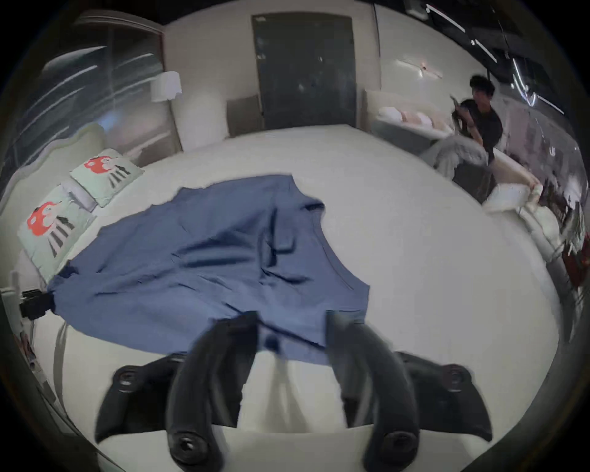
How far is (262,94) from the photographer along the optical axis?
1.911 metres

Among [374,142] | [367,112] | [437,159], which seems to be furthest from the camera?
[367,112]

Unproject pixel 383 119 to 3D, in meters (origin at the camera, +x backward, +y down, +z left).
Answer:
(-1.834, -1.603, -1.210)

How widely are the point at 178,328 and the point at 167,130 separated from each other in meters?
2.820

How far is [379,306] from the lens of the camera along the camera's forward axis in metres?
0.155

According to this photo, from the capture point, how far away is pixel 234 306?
0.164 m

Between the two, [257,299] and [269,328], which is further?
[257,299]

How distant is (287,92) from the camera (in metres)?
1.936

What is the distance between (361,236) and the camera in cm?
23.0

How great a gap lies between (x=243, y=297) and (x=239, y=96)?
108.36 inches

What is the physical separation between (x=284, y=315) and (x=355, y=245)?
0.420 feet

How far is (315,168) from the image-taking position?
42.2 centimetres

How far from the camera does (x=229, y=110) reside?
4.729ft

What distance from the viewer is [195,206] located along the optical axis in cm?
30.9

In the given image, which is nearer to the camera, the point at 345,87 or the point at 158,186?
the point at 158,186

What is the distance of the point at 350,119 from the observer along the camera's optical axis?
7.524ft

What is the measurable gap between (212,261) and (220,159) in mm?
545

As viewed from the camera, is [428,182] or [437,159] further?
[437,159]

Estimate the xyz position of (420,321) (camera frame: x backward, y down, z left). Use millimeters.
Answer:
(-134, 86, -128)

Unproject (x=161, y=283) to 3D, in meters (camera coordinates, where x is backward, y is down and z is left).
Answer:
(-0.192, 0.064, 0.187)

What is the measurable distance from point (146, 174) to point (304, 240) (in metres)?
1.113

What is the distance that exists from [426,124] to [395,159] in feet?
8.229

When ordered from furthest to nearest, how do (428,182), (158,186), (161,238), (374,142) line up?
(374,142) → (158,186) → (428,182) → (161,238)
